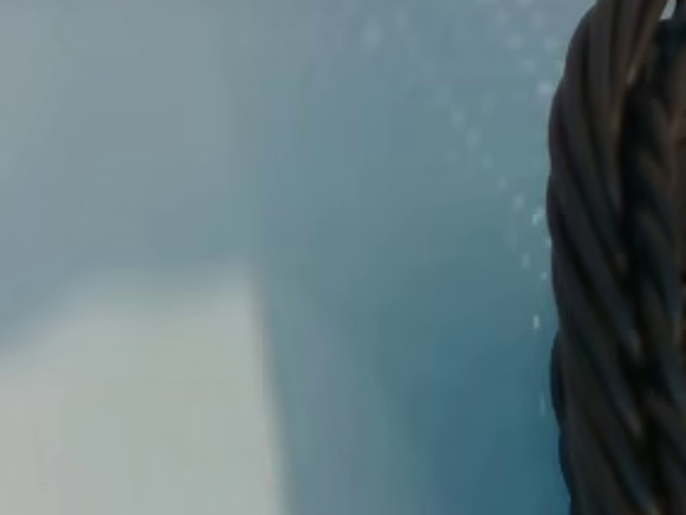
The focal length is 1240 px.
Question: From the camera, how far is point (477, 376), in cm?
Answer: 22.4cm

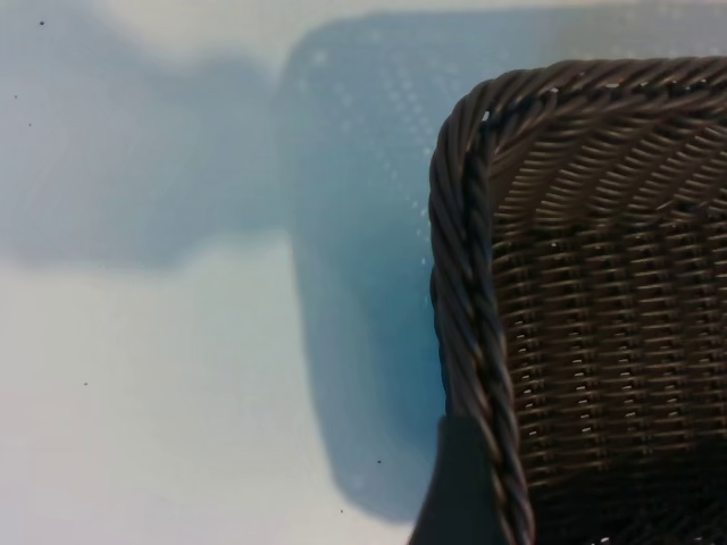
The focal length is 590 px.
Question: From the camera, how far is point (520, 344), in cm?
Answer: 22.4cm

